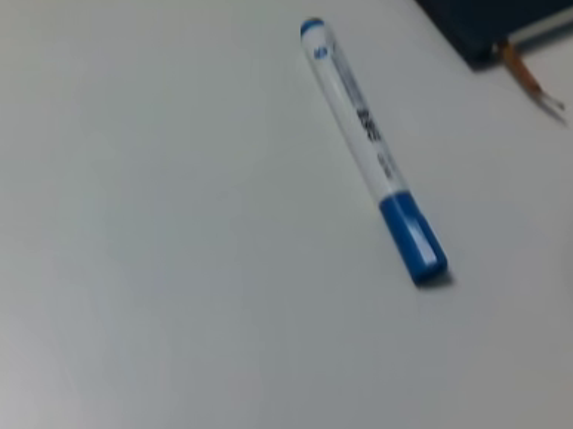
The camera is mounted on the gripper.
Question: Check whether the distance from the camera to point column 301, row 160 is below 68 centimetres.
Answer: yes

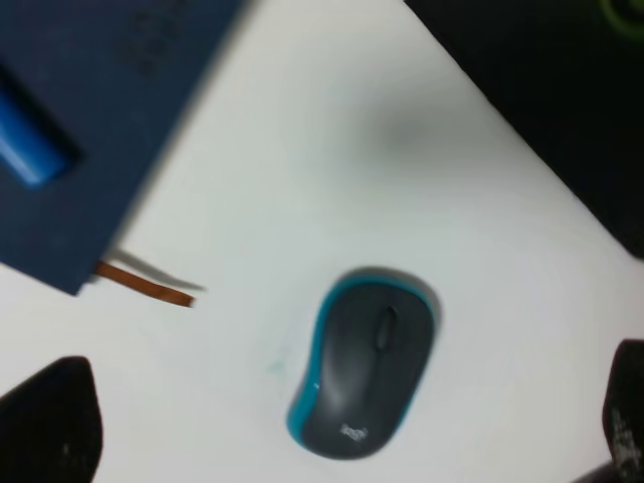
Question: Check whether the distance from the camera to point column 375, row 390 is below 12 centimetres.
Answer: no

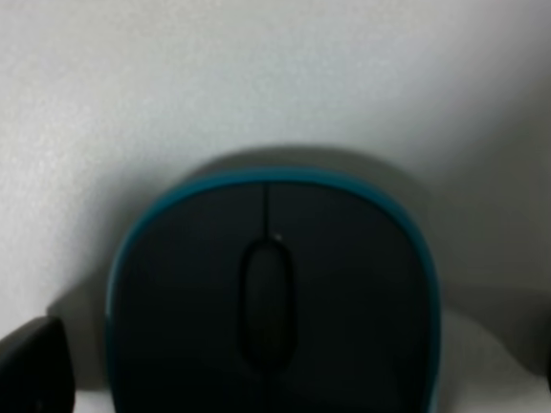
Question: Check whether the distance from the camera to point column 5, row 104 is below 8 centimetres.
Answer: no

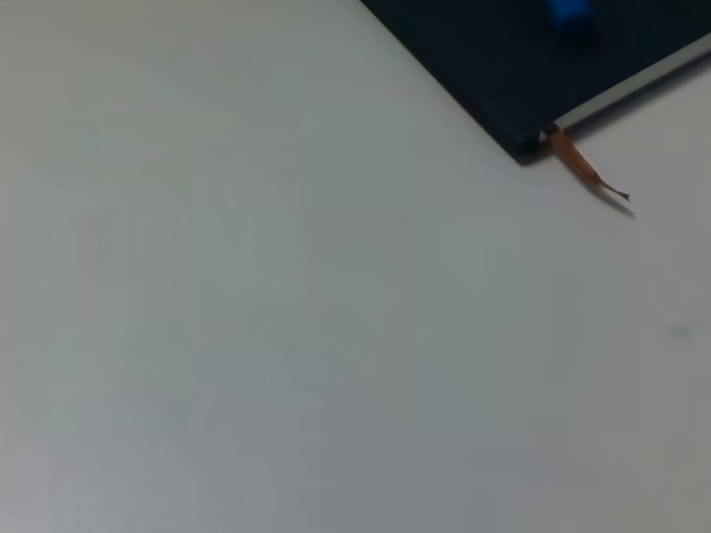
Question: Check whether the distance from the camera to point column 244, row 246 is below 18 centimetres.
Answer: no

